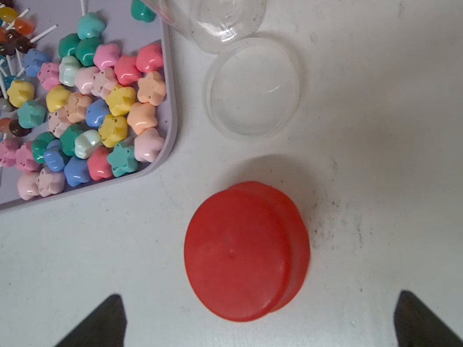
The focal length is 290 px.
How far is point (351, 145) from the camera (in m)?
0.17
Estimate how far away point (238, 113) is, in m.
0.20
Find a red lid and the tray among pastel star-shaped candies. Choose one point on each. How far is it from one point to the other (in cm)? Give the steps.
Red lid: pixel (244, 252), depth ≈ 15.7 cm
Tray among pastel star-shaped candies: pixel (97, 105), depth ≈ 23.2 cm
Difference in the image plane ≈ 14.4 cm
Depth difference = 23.2 - 15.7 = 7.5 cm
Straight-line distance = √(difference in the image plane² + depth difference²) = √(14.4² + 7.5²) = 16.2 cm
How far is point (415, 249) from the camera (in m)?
0.16
